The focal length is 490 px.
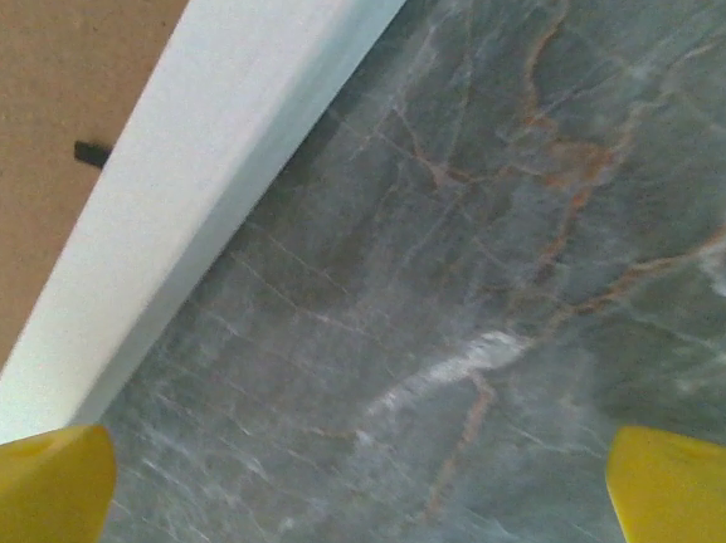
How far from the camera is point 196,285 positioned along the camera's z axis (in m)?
0.115

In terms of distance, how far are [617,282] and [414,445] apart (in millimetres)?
59

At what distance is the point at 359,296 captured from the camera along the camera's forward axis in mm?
105

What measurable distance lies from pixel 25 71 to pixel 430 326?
10.3cm

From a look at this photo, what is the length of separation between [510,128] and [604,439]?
0.068 m

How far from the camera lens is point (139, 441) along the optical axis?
14.3 cm

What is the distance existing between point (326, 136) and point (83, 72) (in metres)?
0.055

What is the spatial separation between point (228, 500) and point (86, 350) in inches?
2.63

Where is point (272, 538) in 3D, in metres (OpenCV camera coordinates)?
(-0.027, 0.079, 0.145)

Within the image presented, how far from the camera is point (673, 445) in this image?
8.2 cm

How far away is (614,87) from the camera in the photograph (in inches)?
3.08

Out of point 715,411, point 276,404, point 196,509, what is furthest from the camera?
point 196,509

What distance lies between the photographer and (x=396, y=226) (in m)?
0.097

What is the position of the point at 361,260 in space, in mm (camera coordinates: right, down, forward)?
(0, -2, 102)

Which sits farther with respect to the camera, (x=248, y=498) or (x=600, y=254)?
(x=248, y=498)

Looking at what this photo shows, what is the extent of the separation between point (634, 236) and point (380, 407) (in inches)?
2.55

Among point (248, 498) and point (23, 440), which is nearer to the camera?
point (23, 440)

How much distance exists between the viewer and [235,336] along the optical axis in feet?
0.388

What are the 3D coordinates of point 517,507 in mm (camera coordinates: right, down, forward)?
(37, 56, 117)

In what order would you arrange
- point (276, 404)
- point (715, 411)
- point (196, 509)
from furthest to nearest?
point (196, 509), point (276, 404), point (715, 411)

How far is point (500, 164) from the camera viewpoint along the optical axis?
0.287 feet

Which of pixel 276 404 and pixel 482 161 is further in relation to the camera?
pixel 276 404

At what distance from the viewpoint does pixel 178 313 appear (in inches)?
4.75
